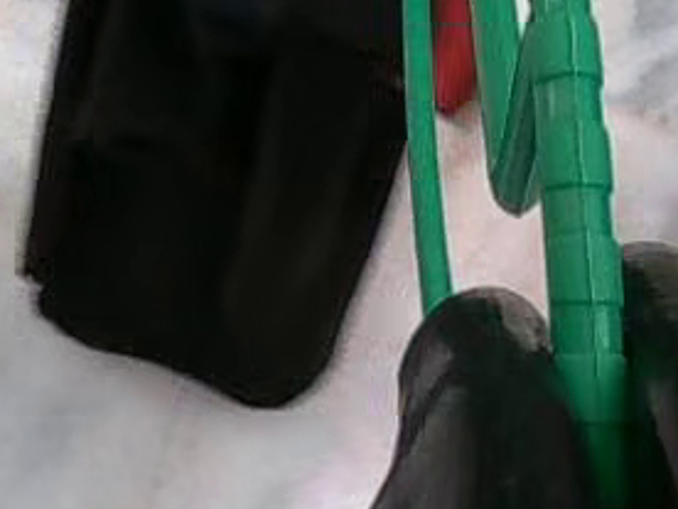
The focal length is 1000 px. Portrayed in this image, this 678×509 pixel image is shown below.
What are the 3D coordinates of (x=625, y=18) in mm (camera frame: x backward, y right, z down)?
(-901, 257, -211)

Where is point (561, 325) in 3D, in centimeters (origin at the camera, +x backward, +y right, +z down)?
(-7.8, 1.8, 0.6)

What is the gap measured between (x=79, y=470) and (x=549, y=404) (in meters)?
0.671

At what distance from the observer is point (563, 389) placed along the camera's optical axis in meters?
0.073

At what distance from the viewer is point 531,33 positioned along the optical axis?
8.7 centimetres

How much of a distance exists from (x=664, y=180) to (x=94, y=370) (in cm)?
50.5

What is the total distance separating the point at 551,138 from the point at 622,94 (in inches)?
33.04

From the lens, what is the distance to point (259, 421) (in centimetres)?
73.0

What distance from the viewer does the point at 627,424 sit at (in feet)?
0.238

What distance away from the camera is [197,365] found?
2.324 feet

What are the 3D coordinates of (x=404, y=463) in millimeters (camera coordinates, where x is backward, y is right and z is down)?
(-70, 5, 15)

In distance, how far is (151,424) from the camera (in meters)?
0.714

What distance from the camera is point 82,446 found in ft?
2.299

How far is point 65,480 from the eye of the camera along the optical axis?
692 millimetres

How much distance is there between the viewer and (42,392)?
0.706 meters
